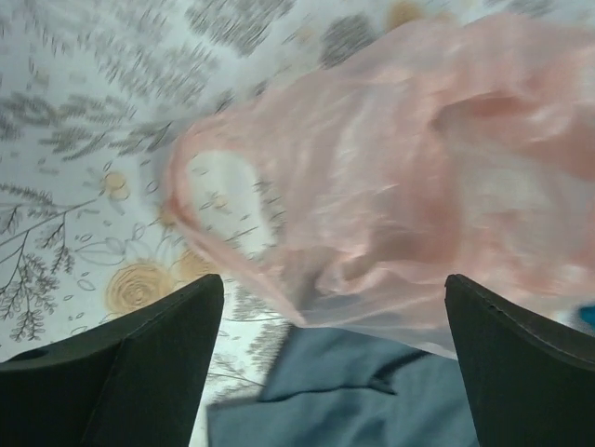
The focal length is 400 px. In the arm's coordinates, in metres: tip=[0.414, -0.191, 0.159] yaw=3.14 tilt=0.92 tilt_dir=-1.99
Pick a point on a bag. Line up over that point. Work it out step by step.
Bag: at (503, 153)
Spot straight below the gripper: (239, 244)
Error right in the image ≈ 0.151 m
Error up in the image ≈ 0.062 m
Image right, in the arm's axes = (cos(yaw), sin(yaw)) = (cos(3.14), sin(3.14)) = (-1.000, 0.002)
Image up, in the arm's axes = (-sin(yaw), cos(yaw)) = (-0.002, -1.000)
Move = error right · image right + error up · image up = 0.151 · (-1.000, 0.002) + 0.062 · (-0.002, -1.000) = (-0.151, -0.062) m
Target = tip + move = (0.414, -0.191) + (-0.151, -0.062) = (0.263, -0.253) m
Distance to move = √((-0.151)² + (-0.062)²) = 0.163 m
Lined up to begin with (within 0.02 m)? 0.163 ≥ 0.02, so no
